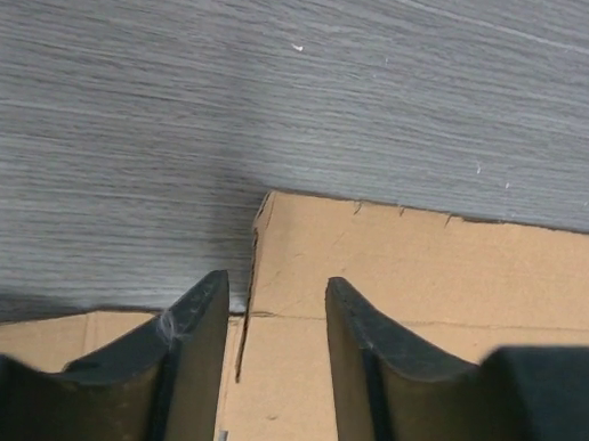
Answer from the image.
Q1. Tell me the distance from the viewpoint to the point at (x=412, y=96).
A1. Approx. 20.4 centimetres

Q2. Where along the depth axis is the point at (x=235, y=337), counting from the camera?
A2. Approx. 20.4 centimetres

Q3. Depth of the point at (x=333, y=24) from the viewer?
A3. Approx. 18.5 centimetres

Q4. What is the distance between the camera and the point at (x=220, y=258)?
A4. Approx. 19.3 centimetres

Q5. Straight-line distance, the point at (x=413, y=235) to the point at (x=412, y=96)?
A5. Approx. 6.6 centimetres

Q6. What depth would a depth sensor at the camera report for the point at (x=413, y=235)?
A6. Approx. 22.1 centimetres

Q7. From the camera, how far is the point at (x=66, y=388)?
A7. Approx. 4.3 centimetres

